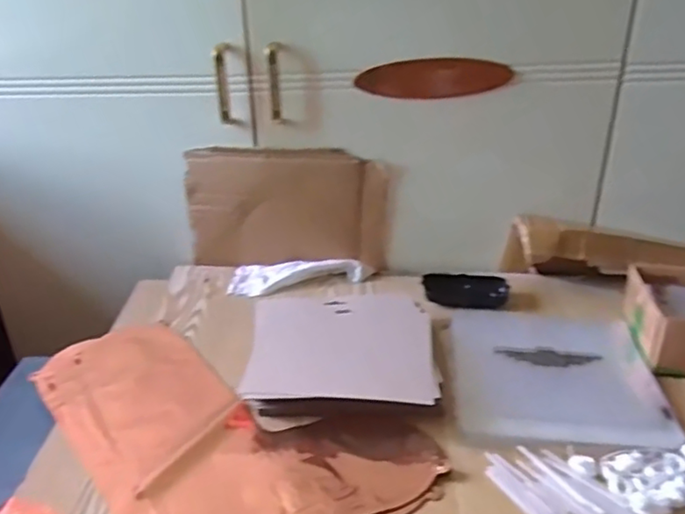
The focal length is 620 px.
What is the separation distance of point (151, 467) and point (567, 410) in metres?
0.420

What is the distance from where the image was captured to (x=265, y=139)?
2.718 feet

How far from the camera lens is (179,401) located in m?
0.658

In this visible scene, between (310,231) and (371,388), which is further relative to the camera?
(310,231)

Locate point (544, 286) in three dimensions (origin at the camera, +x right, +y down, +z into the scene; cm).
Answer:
(27.7, 4.0, 87.3)

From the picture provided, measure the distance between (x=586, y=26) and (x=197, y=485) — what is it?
0.699 m

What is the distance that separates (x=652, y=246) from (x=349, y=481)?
535mm

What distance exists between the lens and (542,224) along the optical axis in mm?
856

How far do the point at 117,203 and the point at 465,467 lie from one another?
26.77 inches

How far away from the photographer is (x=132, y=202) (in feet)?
3.217

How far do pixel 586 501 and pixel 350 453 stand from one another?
206mm

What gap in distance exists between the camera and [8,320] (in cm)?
101.0

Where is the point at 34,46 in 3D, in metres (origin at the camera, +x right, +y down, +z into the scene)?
(-0.450, -0.308, 0.874)

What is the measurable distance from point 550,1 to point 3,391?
2.672 feet

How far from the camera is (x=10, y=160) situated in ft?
2.941

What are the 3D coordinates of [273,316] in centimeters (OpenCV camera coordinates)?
(-8.3, 7.1, 73.7)

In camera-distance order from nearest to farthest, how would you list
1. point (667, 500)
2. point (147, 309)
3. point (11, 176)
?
point (667, 500) < point (147, 309) < point (11, 176)

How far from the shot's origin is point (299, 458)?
0.584 metres

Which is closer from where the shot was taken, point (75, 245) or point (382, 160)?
point (382, 160)

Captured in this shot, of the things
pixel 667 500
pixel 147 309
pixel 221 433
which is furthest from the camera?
pixel 147 309

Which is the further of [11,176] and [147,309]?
[11,176]

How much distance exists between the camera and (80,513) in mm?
531

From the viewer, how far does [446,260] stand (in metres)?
0.904
